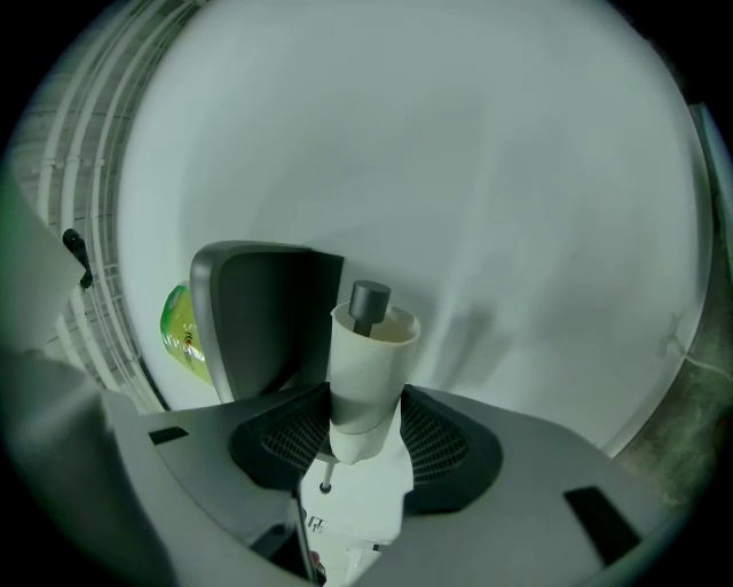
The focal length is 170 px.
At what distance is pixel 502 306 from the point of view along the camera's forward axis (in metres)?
0.125

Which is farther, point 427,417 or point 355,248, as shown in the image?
point 355,248

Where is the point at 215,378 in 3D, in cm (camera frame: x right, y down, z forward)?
(-9.1, 5.2, 7.9)

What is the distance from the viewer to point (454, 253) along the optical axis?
0.408ft

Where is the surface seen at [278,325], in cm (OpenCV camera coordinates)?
(-7.4, 2.7, 13.7)

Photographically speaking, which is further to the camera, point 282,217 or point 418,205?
point 282,217

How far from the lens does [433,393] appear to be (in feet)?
0.247

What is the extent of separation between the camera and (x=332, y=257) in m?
0.145

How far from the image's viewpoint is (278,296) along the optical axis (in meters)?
0.128

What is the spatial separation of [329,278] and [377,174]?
0.094 meters

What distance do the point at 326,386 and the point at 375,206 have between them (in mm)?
130

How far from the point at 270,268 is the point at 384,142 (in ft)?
0.425

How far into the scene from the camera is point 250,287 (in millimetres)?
92

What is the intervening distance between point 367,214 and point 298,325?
0.122m

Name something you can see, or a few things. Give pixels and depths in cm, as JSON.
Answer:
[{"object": "old roll", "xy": [367, 367], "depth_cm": 6.9}]

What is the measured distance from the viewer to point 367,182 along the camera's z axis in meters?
0.123

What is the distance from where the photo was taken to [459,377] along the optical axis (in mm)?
150

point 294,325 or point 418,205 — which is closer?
point 418,205
